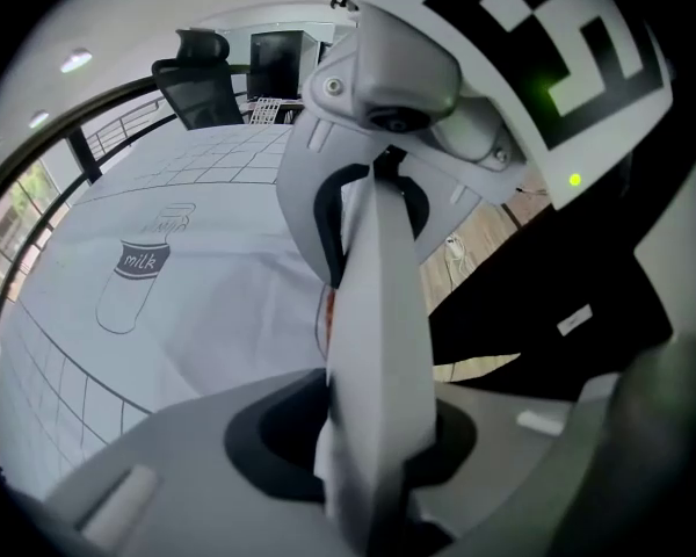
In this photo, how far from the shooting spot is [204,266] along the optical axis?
134 millimetres

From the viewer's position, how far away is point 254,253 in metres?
0.150

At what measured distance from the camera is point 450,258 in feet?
4.319

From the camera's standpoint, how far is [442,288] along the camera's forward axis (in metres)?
1.153

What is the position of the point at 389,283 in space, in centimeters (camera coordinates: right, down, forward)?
(1.9, 0.2, 7.8)

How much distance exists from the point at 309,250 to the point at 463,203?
3.49 inches

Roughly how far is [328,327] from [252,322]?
5.9 centimetres

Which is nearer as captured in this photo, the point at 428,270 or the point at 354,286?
the point at 354,286

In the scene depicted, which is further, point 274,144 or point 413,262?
point 274,144

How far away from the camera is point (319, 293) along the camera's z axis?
0.142 metres

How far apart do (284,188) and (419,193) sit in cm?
6.5

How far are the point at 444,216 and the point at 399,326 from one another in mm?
62

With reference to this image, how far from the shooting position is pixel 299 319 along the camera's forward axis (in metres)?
0.128

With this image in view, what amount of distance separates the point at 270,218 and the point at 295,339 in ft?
0.435

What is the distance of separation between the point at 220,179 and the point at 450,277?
4.605ft

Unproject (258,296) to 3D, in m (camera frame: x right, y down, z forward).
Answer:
(-0.072, 0.014, 0.131)

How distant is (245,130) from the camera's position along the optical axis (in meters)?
0.339

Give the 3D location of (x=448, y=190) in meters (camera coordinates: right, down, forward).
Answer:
(0.048, -0.042, 0.072)

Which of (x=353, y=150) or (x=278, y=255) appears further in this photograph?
(x=278, y=255)

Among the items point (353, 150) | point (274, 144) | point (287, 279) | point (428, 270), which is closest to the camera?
point (353, 150)

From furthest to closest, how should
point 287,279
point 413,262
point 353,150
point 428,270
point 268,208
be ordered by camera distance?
point 428,270, point 268,208, point 287,279, point 413,262, point 353,150

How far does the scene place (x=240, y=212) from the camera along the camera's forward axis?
175mm

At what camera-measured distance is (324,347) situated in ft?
0.399
